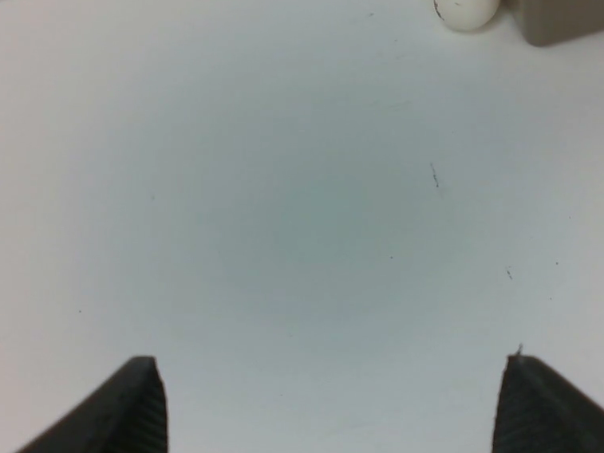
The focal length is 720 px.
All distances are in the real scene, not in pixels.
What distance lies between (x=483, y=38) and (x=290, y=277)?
19.4cm

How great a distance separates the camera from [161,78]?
0.475 m

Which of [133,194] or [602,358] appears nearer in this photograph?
[602,358]

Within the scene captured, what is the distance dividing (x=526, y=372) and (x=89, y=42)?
1.516ft

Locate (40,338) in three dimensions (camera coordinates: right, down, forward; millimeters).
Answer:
(-140, 60, 391)

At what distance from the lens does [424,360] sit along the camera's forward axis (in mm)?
345

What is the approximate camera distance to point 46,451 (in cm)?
8.6

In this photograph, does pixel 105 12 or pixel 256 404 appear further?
pixel 105 12

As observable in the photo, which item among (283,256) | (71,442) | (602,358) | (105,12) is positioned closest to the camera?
(71,442)

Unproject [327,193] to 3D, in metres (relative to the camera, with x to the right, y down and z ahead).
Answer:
(0.014, -0.019, 0.404)

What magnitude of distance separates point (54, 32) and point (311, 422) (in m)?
0.342

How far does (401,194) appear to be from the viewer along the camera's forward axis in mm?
395

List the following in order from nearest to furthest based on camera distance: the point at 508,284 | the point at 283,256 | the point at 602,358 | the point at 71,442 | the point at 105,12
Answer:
the point at 71,442
the point at 602,358
the point at 508,284
the point at 283,256
the point at 105,12

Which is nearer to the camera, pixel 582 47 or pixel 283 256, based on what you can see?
pixel 283 256

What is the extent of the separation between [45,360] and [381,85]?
247 millimetres

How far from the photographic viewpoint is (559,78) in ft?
1.363

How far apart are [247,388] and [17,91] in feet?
0.906

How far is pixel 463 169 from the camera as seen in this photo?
1.298ft

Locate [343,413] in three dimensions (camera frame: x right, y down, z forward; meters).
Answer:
(0.020, 0.088, 0.340)

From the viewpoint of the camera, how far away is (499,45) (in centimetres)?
43.6

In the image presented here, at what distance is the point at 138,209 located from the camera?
16.68 inches

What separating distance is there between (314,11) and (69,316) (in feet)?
0.821

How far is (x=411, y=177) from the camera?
15.74 inches
